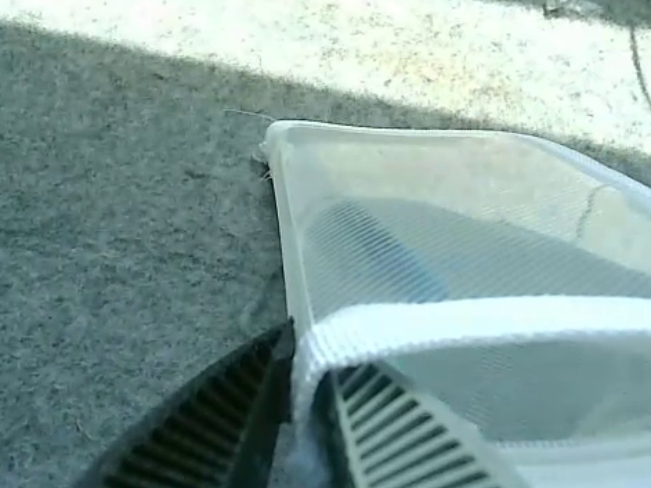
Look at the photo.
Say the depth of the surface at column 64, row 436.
Around 26.4 cm
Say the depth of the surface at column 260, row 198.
Around 29.8 cm
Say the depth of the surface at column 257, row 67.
Around 31.6 cm
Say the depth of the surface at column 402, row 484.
Around 8.6 cm
